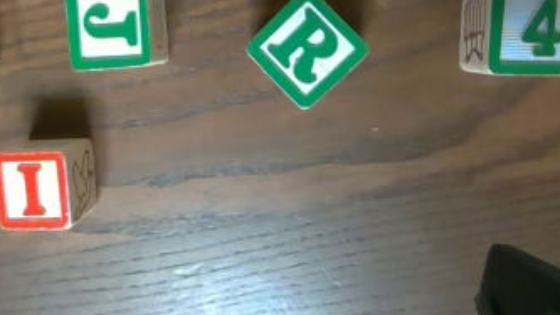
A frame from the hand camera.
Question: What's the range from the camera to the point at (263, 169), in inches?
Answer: approximately 8.8 in

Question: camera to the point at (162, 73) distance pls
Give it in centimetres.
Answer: approximately 21.5 cm

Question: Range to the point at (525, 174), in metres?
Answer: approximately 0.222 m

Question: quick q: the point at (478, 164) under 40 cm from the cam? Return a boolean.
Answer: true

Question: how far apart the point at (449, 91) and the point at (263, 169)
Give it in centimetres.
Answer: approximately 7.6 cm

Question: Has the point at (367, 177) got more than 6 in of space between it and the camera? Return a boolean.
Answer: true

